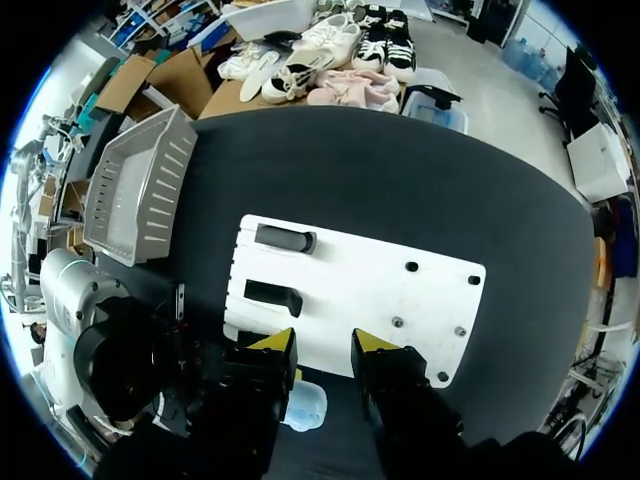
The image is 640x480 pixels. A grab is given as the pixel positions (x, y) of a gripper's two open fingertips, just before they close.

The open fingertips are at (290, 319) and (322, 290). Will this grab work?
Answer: Yes

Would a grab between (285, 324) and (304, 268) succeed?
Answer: Yes

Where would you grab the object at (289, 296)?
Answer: [[275, 311], [282, 275]]

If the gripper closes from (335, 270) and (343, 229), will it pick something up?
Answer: No

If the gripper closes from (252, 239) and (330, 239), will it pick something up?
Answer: Yes

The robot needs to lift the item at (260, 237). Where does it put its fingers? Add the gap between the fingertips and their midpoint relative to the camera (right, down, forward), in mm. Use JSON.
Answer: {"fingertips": [[285, 260], [293, 221]], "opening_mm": 43, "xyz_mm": [-37, -11, 222]}

